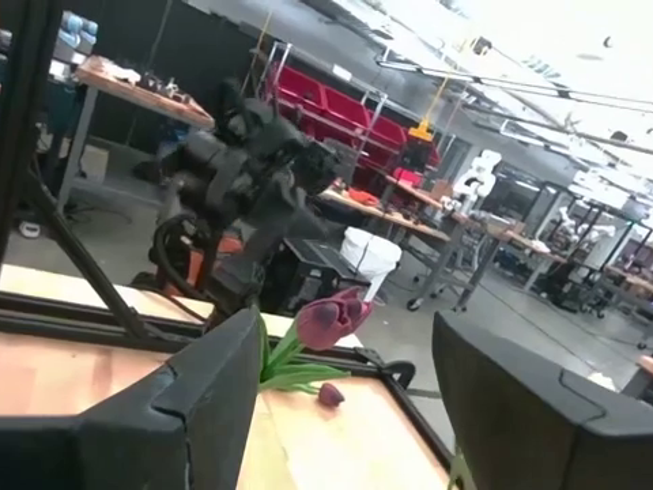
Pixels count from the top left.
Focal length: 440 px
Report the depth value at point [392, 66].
It's 526.2 cm away.

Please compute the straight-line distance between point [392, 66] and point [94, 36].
The distance is about 337.3 cm.

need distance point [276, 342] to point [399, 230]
That's roughly 336.5 cm.

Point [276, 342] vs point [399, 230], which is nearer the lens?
Point [276, 342], I think.

